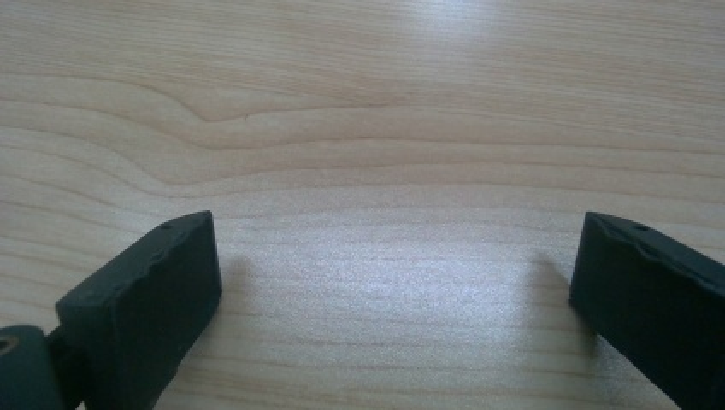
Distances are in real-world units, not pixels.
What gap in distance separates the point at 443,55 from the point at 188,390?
0.435 ft

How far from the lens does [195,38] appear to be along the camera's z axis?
0.142m

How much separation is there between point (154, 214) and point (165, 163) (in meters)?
0.018

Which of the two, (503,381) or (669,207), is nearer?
(503,381)

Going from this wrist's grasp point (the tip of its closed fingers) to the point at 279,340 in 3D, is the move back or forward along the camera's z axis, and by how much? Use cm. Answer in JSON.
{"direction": "back", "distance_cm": 1.9}

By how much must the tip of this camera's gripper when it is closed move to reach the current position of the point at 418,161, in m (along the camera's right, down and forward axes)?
(0.009, -0.022, 0.005)

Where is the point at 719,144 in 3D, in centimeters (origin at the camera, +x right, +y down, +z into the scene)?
(11.6, -2.0, 12.0)

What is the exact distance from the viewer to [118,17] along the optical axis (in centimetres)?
14.7

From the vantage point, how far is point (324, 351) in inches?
3.65

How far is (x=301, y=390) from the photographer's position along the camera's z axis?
0.291ft

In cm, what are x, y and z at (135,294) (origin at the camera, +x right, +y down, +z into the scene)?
(-3.7, 1.4, 6.0)

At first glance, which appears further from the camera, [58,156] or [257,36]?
[257,36]

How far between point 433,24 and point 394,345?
0.393 ft

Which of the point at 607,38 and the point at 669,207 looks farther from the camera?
the point at 607,38

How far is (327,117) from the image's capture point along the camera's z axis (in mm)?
125

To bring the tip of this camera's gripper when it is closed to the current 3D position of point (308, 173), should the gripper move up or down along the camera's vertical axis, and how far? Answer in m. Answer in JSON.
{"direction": "up", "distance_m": 0.018}

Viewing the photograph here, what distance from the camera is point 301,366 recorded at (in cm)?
9.1

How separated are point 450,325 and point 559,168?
62mm

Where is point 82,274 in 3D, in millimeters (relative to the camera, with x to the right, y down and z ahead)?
(-76, 19, 101)

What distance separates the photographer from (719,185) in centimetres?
11.3

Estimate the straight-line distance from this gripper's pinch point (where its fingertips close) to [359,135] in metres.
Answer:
0.034

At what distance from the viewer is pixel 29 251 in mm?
104

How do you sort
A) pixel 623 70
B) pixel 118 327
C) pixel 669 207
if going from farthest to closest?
pixel 623 70 → pixel 669 207 → pixel 118 327

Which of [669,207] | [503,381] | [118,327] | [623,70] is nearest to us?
[118,327]

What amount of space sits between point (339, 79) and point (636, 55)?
11.1cm

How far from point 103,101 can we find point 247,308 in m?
0.092

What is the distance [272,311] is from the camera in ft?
0.318
